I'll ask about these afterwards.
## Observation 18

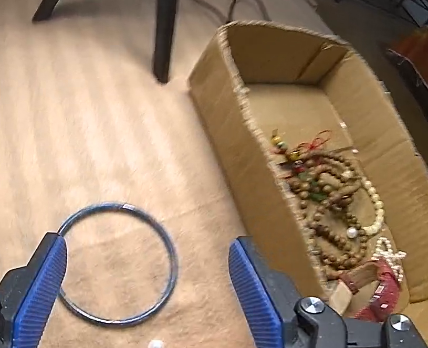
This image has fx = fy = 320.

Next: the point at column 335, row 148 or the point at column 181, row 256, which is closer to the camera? the point at column 181, row 256
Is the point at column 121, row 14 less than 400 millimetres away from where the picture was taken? yes
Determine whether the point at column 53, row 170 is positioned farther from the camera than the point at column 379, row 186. no
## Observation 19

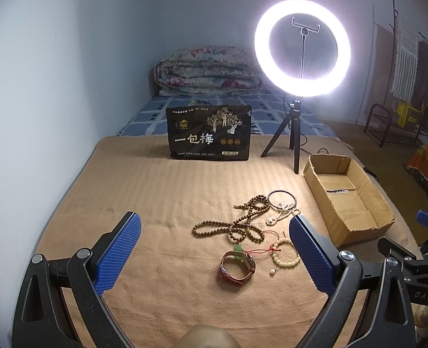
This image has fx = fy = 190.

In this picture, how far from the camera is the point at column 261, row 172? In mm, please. 506 millimetres
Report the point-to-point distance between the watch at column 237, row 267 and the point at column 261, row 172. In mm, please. 284 millimetres
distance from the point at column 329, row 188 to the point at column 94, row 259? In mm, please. 518 millimetres
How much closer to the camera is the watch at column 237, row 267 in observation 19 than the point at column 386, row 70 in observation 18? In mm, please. 1040 millimetres
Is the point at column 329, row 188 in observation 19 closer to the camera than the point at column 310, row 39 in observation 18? no
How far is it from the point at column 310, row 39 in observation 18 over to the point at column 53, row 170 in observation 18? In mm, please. 229 millimetres
